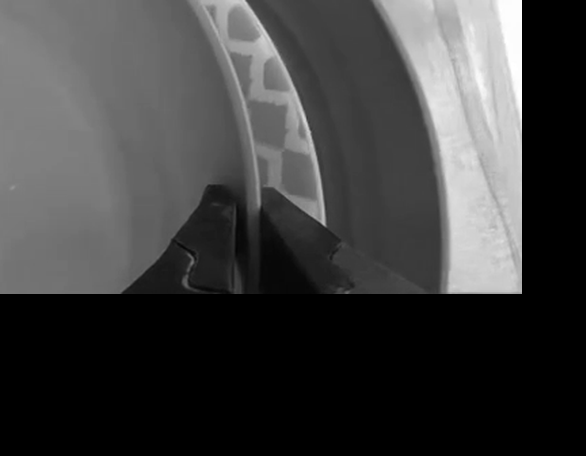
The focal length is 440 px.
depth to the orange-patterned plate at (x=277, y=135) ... 10.9 cm
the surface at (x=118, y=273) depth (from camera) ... 12.6 cm
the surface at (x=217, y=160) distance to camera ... 11.2 cm
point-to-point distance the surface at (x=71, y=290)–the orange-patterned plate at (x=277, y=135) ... 7.7 cm
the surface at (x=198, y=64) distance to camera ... 11.0 cm
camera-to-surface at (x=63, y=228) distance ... 12.6 cm
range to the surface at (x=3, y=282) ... 12.4 cm
